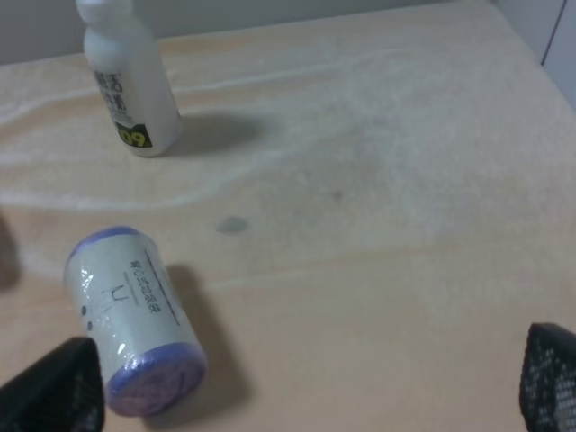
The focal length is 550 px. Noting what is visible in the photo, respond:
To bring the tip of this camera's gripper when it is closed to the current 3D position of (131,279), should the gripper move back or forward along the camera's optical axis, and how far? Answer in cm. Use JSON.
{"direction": "forward", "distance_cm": 23.6}

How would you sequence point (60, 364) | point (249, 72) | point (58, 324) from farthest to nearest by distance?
1. point (249, 72)
2. point (58, 324)
3. point (60, 364)

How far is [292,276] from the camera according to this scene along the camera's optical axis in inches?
16.59

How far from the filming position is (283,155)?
0.505m

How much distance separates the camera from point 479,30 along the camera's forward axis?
0.609 m

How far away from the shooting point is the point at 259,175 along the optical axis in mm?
491

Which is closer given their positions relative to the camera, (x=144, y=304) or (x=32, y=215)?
(x=144, y=304)

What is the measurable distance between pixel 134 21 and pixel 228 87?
153 millimetres

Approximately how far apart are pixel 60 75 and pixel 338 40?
30.8cm

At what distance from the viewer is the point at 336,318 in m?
0.397

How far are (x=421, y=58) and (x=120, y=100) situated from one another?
31.4cm

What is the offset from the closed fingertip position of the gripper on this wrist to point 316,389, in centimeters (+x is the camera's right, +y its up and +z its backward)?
(1.5, -8.5, -24.6)

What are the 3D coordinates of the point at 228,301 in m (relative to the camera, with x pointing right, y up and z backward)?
(-0.046, -0.063, -0.411)

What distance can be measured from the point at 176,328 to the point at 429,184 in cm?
25.0

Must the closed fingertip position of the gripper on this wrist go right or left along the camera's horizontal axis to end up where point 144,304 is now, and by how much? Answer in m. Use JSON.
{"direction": "left", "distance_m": 0.093}

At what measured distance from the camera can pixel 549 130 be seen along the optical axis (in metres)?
0.505

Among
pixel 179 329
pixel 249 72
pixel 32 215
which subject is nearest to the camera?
pixel 179 329

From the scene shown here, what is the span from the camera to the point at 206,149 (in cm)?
51.6

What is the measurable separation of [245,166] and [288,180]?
0.143 ft

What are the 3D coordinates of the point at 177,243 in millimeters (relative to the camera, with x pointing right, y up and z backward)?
(-91, -22, -448)

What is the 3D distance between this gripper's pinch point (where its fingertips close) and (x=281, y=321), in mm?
282

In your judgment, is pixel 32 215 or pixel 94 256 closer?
pixel 94 256

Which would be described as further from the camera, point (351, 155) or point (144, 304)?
point (351, 155)

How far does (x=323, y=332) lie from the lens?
0.391 meters

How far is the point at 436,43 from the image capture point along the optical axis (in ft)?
1.962

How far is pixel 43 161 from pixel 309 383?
0.330 metres

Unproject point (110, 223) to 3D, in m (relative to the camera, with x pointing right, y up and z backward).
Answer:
(-0.152, -0.006, -0.466)
